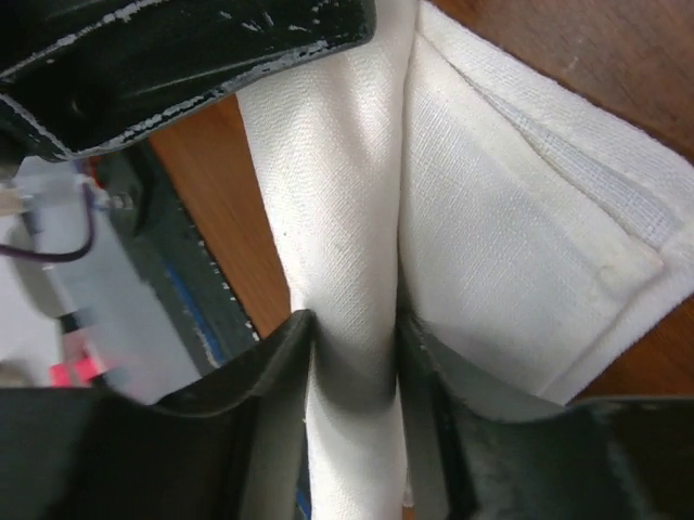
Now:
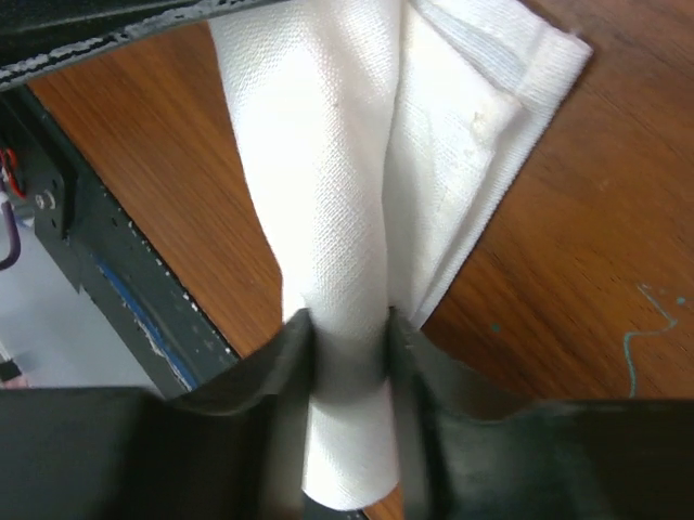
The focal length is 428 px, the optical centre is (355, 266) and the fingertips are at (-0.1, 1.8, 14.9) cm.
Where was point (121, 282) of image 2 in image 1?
[186, 291]
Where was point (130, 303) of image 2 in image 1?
[193, 312]
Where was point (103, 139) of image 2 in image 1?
[183, 157]
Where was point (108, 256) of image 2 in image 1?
[176, 264]
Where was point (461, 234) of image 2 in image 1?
[573, 374]
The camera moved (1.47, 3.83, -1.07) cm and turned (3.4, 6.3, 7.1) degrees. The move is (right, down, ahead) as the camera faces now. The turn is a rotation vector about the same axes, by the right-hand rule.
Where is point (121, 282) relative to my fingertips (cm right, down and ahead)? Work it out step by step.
In image 1: (186, 291)
Lens distortion: small
With the camera's turn undone = (186, 291) rotated by (-3.4, -6.3, -7.1) degrees = (134, 344)
Parallax in y = 344 - 282 = 62 px
Pixels from centre = 344 - 266 = 78 px
Depth = (focal length * move down - pixels from centre * move ahead) / parallax = (428 * 3.83 - 78 * (-1.07)) / 62 = (1639.24 - (-83.46)) / 62 = 1722.7 / 62 = 27.8 cm
Right of the camera: about -15.4 cm
Down from the camera: about 1.0 cm
From the fingertips = (right, down, depth) - fingertips = (-15.4, 1.0, 27.8) - (-0.1, 1.8, 14.9) = (-15.3, -0.8, 12.9) cm
Would the fingertips close on that exact spot? no
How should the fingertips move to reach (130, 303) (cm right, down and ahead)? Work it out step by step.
In image 1: (193, 312)
Lens distortion: small
With the camera's turn undone = (193, 312) rotated by (-3.4, -6.3, -7.1) degrees = (144, 365)
Parallax in y = 365 - 303 = 62 px
Pixels from centre = 365 - 266 = 99 px
Depth = (focal length * move down - pixels from centre * move ahead) / parallax = (428 * 3.83 - 99 * (-1.07)) / 62 = (1639.24 - (-105.93)) / 62 = 1745.17 / 62 = 28.1 cm
Right of the camera: about -14.9 cm
Down from the camera: about 2.5 cm
From the fingertips = (right, down, depth) - fingertips = (-14.9, 2.5, 28.1) - (-0.1, 1.8, 14.9) = (-14.8, 0.7, 13.2) cm
Would the fingertips close on that exact spot? no
